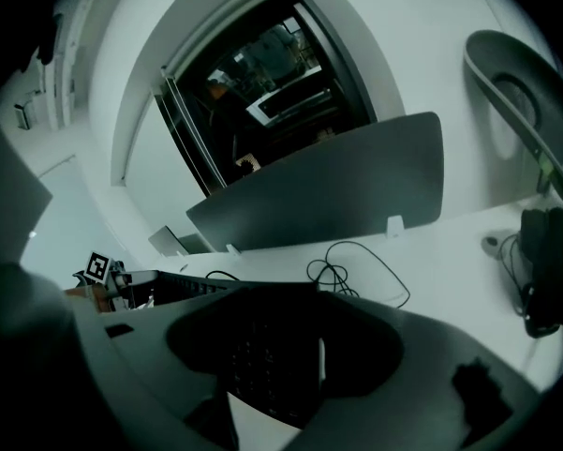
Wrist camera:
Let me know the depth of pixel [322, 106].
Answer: 77.6 cm
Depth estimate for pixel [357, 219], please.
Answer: 30.6 cm
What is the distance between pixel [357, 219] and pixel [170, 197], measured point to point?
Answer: 112.5 cm
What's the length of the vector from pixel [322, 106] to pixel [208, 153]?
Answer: 81.8 cm
